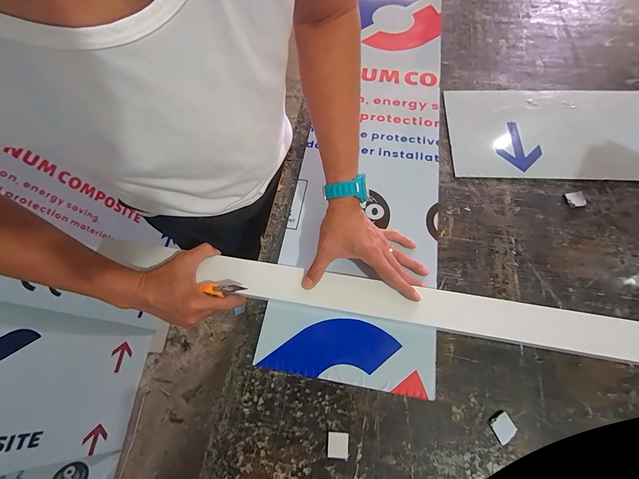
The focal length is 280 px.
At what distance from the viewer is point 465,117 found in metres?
0.555

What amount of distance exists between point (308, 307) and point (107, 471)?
119.8 centimetres

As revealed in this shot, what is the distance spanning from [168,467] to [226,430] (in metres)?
0.987

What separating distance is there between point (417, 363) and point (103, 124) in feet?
1.393

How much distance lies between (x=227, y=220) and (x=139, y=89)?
31.4 centimetres

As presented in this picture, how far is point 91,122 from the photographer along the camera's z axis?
20.4 cm

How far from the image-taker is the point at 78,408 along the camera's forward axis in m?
0.954

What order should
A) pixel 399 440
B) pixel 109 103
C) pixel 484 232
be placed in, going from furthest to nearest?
1. pixel 484 232
2. pixel 399 440
3. pixel 109 103

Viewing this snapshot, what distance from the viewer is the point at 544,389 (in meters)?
0.369

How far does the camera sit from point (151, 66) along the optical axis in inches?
7.78

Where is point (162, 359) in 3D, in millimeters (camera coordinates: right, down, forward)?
(-650, 499, 1177)

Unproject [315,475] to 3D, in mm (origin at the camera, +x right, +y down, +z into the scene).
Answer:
(-5, 287, 345)

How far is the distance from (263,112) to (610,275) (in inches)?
21.41

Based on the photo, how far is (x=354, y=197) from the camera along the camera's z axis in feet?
1.306

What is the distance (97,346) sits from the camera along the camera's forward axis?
40.71 inches

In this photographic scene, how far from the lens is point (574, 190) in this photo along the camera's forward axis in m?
0.479

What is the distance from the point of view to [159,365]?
116.9 centimetres

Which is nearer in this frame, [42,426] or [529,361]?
[529,361]

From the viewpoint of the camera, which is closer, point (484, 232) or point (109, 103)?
point (109, 103)

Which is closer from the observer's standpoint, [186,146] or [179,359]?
[186,146]

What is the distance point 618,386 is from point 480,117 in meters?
0.474

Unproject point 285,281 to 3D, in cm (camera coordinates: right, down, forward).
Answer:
(-5.0, 6.1, 41.5)

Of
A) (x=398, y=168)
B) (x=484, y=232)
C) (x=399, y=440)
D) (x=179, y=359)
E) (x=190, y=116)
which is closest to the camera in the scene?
(x=190, y=116)
